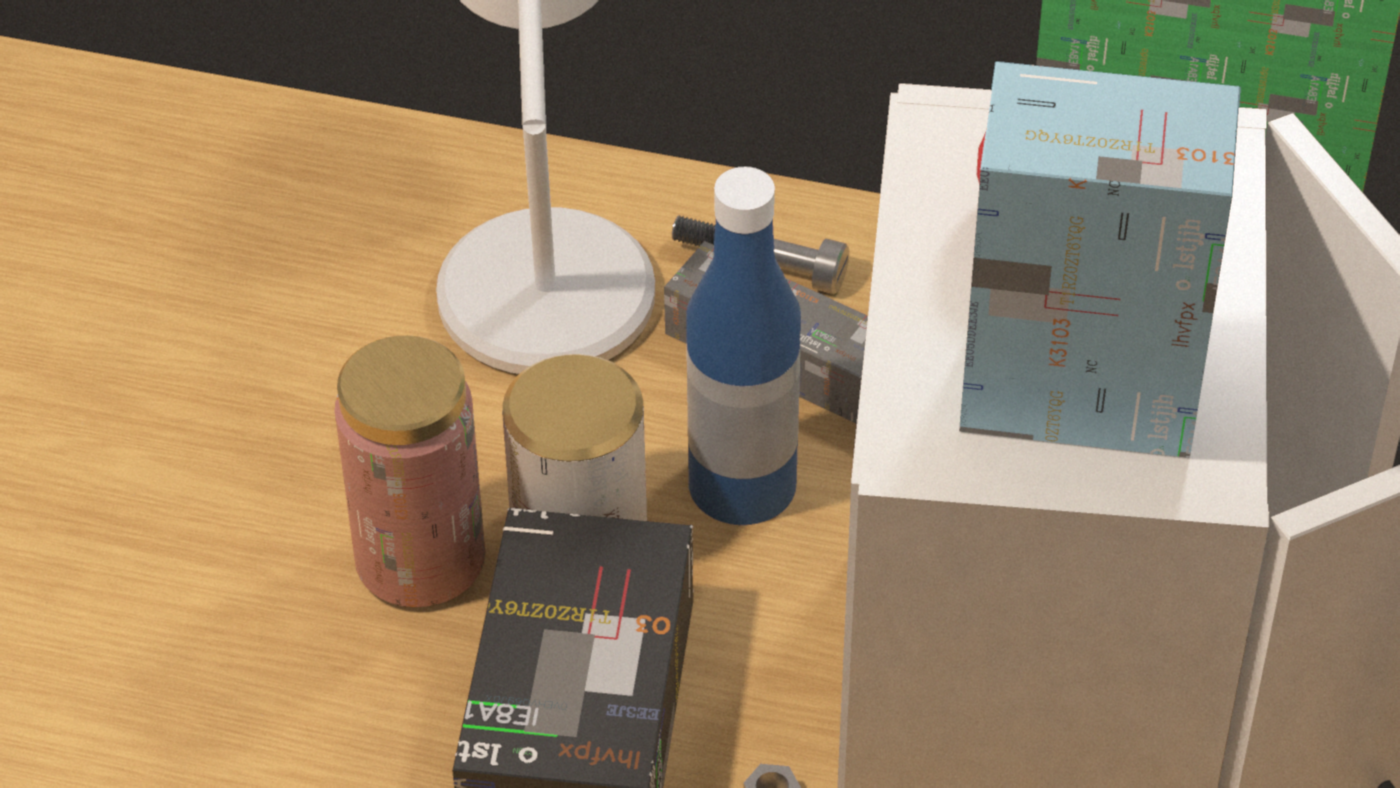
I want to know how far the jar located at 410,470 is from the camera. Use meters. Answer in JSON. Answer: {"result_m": 1.68}
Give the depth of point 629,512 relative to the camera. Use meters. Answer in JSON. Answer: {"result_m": 1.76}
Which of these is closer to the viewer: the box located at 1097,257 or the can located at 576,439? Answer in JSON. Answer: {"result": "box"}
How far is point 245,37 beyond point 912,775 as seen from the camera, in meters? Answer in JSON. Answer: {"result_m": 1.66}
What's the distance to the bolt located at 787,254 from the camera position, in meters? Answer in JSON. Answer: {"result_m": 1.92}
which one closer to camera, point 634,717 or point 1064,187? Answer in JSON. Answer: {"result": "point 1064,187"}
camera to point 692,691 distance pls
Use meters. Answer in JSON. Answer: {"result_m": 1.74}
